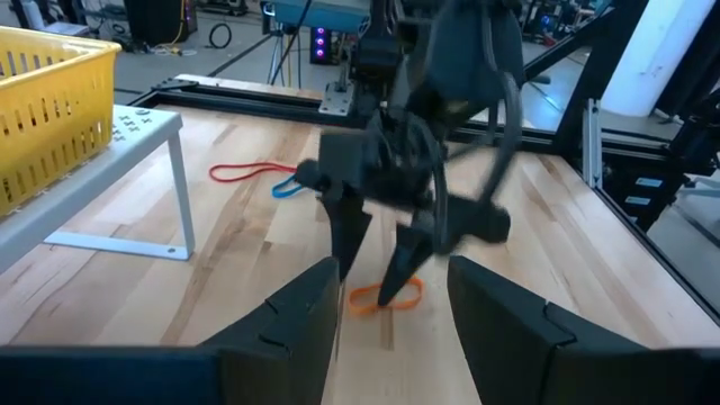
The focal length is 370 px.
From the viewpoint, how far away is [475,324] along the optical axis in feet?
0.284

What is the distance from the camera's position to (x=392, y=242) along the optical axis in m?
0.396

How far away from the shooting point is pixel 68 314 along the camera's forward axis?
27.6 cm

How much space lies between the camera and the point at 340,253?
323 mm

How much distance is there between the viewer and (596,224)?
1.562ft

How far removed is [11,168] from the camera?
15.2 centimetres

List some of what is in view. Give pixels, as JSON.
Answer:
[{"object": "small blue ring", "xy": [286, 187]}, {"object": "red rubber band", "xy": [243, 172]}]

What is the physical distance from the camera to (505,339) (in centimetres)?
7.3

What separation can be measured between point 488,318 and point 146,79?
3799 millimetres

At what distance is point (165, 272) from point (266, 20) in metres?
0.957

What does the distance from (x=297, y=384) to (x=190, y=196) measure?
0.407 m

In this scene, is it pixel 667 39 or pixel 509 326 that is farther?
pixel 667 39

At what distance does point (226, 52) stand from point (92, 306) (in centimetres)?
442.5

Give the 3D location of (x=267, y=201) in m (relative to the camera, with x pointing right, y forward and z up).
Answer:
(-0.113, 0.430, 0.005)

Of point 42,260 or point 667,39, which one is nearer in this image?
point 42,260

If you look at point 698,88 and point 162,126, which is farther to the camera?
point 698,88

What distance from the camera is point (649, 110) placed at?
3712 millimetres

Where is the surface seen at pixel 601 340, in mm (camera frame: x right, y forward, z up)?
(40, 60, -22)
